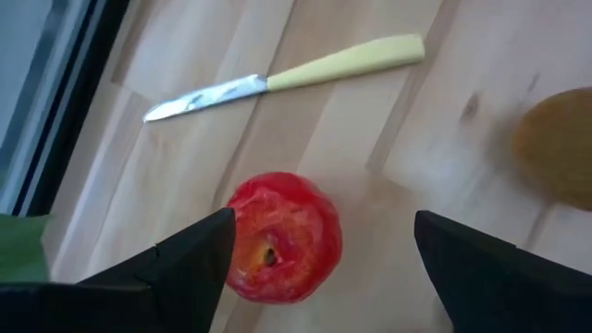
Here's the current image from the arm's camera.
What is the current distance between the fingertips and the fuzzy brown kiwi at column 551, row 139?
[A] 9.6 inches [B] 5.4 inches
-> B
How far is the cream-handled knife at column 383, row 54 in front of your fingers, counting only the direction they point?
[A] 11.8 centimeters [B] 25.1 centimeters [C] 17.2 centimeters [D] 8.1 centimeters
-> A
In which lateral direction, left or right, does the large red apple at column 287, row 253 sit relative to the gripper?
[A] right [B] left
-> B
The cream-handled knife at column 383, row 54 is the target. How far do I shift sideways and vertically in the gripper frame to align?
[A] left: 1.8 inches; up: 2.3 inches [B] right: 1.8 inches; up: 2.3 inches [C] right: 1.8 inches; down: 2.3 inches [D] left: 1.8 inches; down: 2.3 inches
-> B
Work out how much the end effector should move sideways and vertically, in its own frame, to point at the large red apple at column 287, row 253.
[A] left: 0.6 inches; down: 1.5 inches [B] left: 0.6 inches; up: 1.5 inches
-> A
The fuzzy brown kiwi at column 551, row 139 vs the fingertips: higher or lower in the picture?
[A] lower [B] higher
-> B
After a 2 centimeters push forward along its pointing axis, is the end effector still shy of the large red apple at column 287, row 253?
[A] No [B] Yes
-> B
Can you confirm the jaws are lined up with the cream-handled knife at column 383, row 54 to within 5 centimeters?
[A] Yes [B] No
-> B
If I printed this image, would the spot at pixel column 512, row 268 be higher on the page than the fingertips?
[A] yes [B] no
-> B
